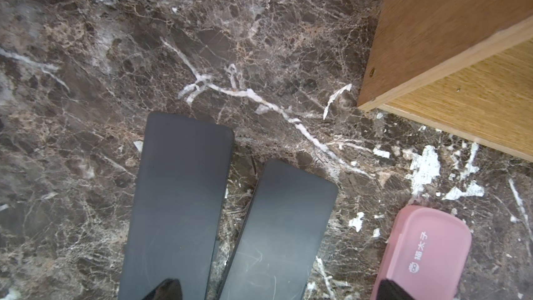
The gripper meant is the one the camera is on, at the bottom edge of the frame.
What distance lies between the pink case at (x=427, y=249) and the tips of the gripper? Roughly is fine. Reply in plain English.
The pink case at (x=427, y=249) lies roughly 0.18 m from the fingertips.
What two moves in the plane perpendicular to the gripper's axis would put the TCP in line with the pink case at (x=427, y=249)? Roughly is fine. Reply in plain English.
In the tool frame, pointing the fingers straight at the pink case at (x=427, y=249) calls for a shift of 0.14 m to the right and 0.06 m down.
